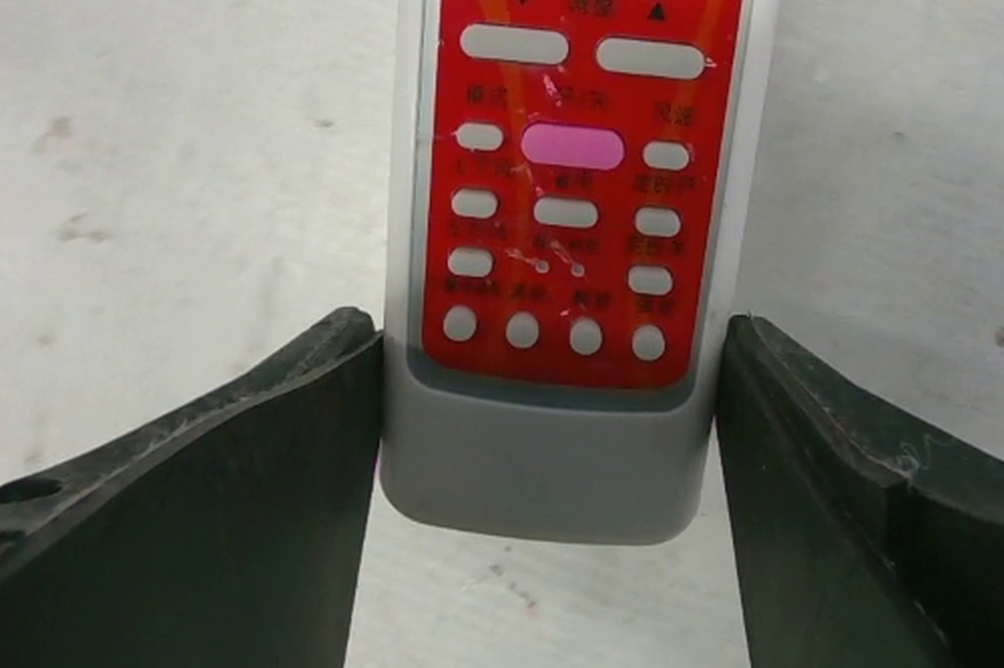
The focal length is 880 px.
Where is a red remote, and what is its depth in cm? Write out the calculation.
Position in the image: (585, 45)
Opposite edges: (394, 128), (755, 146)
Span in pixels = sqrt((755 - 394)^2 + (146 - 128)^2) = 361 px
Actual span: about 5.2 cm
Depth = focal length * actual span / span in pixels = 880 * 5.2 / 361 = 12.7 cm
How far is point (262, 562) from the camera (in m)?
0.085
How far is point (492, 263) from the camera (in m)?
0.128
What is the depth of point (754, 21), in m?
0.120
